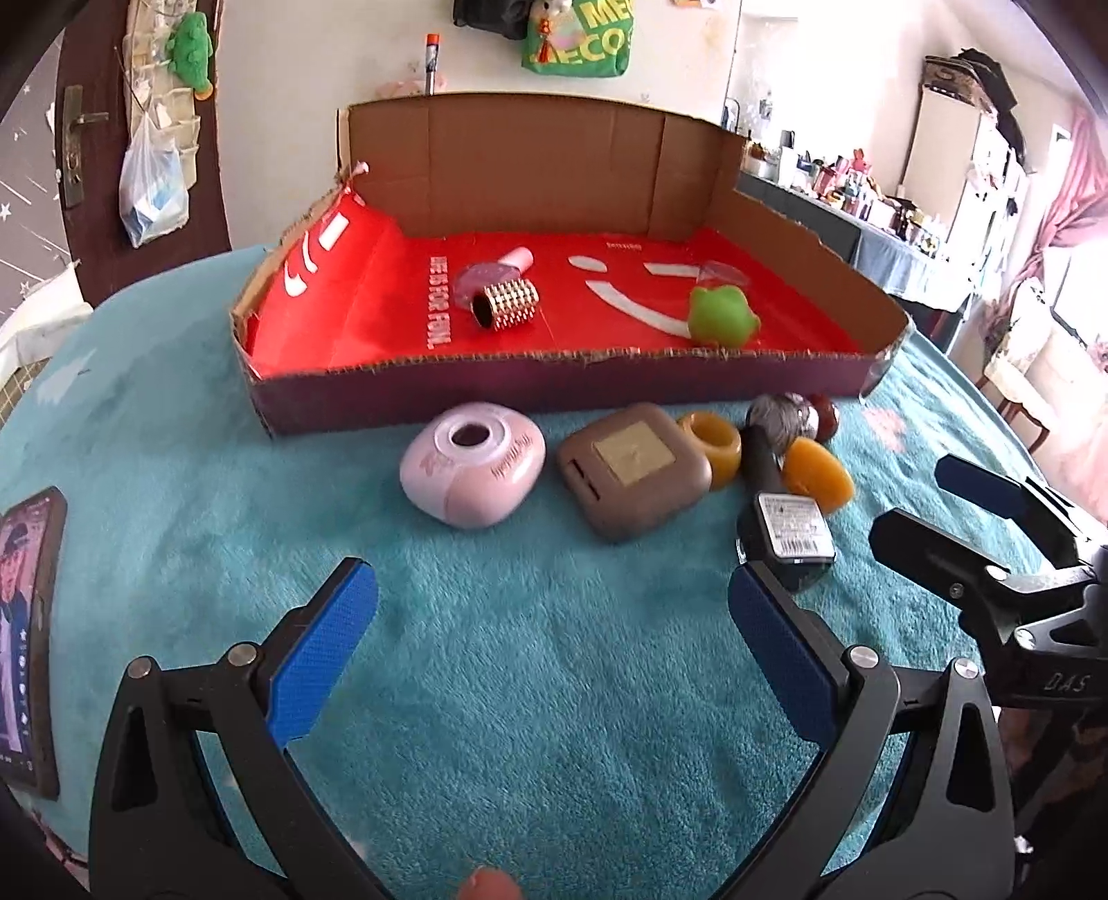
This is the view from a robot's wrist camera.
If a scanner swept across the photo starting from its right edge, which would it reach first, the gold-capped pink bottle @ <501, 291> or the green toy? the green toy
After rotating the image 360 degrees, does the green toy appear to the left of the gold-capped pink bottle @ <501, 291>? no
If paint floods the photo upward from the bottom, does the dark bottle @ <787, 523> stay clear of it longer than the green toy? no
Which of the dark bottle @ <787, 523> or the green toy survives longer if the picture is cropped downward from its top? the dark bottle
